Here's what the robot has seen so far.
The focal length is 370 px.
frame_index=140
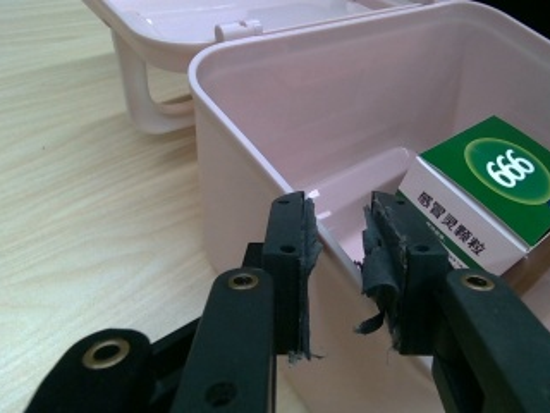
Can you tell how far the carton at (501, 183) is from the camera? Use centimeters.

20

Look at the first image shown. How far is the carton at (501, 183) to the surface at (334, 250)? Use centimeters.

16

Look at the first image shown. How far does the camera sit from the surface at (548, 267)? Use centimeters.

21

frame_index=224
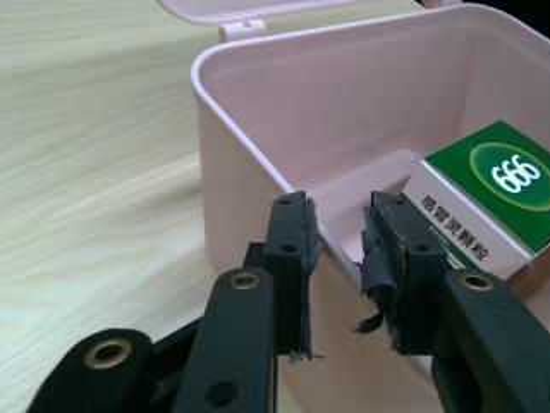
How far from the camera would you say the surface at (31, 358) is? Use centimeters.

19

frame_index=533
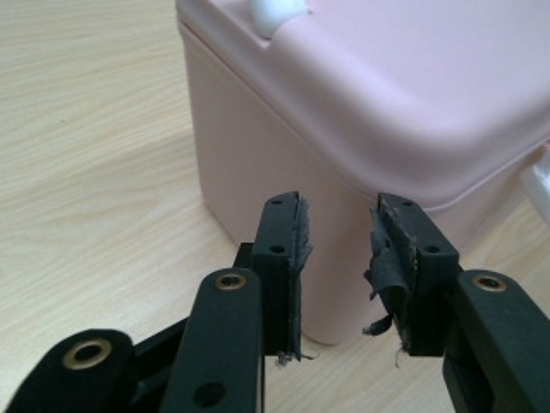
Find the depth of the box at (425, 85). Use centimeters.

9

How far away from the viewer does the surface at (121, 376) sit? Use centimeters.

6

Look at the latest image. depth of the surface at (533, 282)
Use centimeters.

25

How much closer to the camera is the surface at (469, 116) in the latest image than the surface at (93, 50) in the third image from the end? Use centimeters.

27

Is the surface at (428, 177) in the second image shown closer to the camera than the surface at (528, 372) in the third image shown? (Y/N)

N

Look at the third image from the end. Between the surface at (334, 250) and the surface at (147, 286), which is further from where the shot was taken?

surface at (147, 286)

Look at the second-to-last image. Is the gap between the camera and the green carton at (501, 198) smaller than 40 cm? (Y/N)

Y

